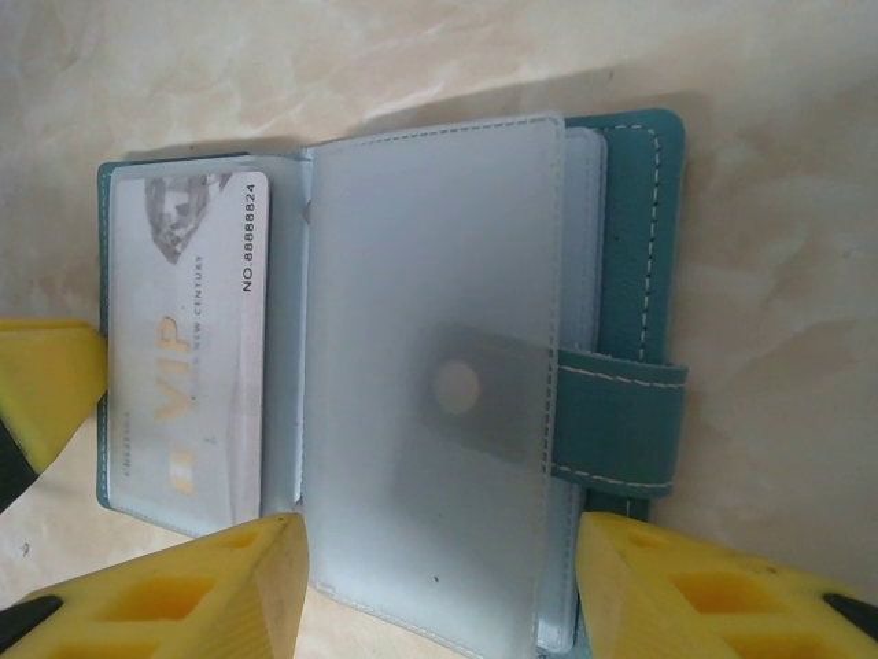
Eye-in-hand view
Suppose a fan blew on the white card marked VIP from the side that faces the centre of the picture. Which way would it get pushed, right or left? left
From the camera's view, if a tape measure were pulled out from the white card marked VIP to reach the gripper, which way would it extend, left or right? right
